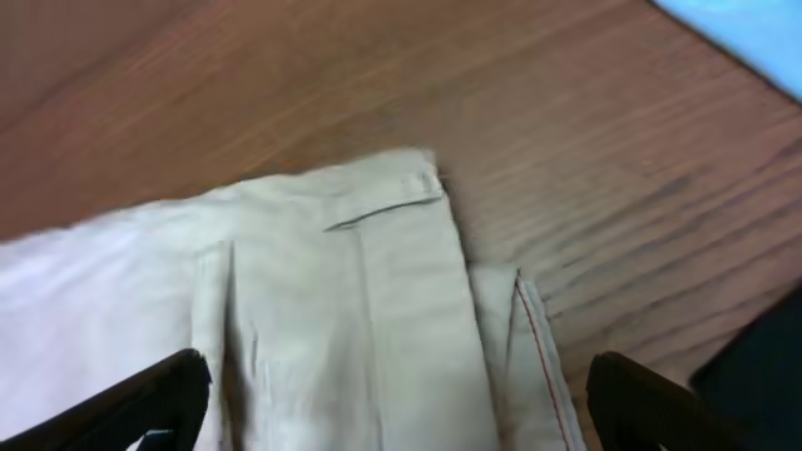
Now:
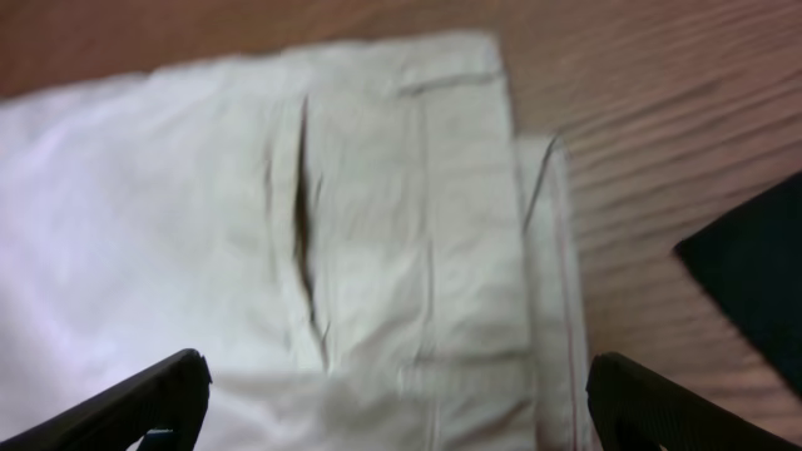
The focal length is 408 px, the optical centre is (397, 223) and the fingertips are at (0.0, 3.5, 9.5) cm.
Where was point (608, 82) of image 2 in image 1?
[569, 186]
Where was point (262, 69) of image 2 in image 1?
[182, 214]
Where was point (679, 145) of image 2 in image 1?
[663, 251]
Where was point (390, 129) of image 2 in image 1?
[326, 270]
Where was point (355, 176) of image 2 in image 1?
[291, 331]
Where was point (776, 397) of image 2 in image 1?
out of view
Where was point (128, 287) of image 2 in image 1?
out of view
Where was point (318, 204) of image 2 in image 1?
[255, 371]
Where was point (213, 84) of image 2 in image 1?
[130, 234]
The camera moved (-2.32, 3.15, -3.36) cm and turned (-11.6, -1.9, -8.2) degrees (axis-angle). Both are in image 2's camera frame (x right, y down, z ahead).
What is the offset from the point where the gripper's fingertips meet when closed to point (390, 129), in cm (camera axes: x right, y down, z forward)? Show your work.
Match in image 1: (326, 270)
Lens distortion: small
Without the rotation = (326, 270) rotated by (11.6, 1.9, 8.2) degrees = (340, 178)
Parallax in x = 340 - 390 = -50 px
Pixels from centre = 340 - 397 = -57 px
Depth = (focal length * move right - pixels from centre * move ahead) / parallax = (408 * (-2.32) - (-57) * (-3.36)) / (-50) = (-946.56 - 191.52) / (-50) = -1138.08 / (-50) = 22.8 cm
Right of the camera = (x - centre x) * depth / focal length = (390 - 397) * 22.8 / 408 = -0.4 cm
Down from the camera = (y - centre y) * depth / focal length = (129 - 223) * 22.8 / 408 = -5.3 cm
Offset = (right, down, depth) - fingertips = (-0.4, -5.3, 22.8) - (0.0, 3.5, 9.5) = (-0.4, -8.8, 13.3) cm
Would closing now pinch that exact spot? no
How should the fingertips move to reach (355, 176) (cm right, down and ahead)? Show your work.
Match in image 1: (291, 331)
Lens distortion: small
Without the rotation = (291, 331) rotated by (11.6, 1.9, 8.2) degrees = (300, 231)
Parallax in x = 300 - 355 = -55 px
Pixels from centre = 300 - 397 = -97 px
Depth = (focal length * move right - pixels from centre * move ahead) / parallax = (408 * (-2.32) - (-97) * (-3.36)) / (-55) = (-946.56 - 325.92) / (-55) = -1272.48 / (-55) = 23.1 cm
Right of the camera = (x - centre x) * depth / focal length = (355 - 397) * 23.1 / 408 = -2.4 cm
Down from the camera = (y - centre y) * depth / focal length = (176 - 223) * 23.1 / 408 = -2.7 cm
Offset = (right, down, depth) - fingertips = (-2.4, -2.7, 23.1) - (0.0, 3.5, 9.5) = (-2.4, -6.2, 13.6) cm
Would closing now pinch that exact spot? no
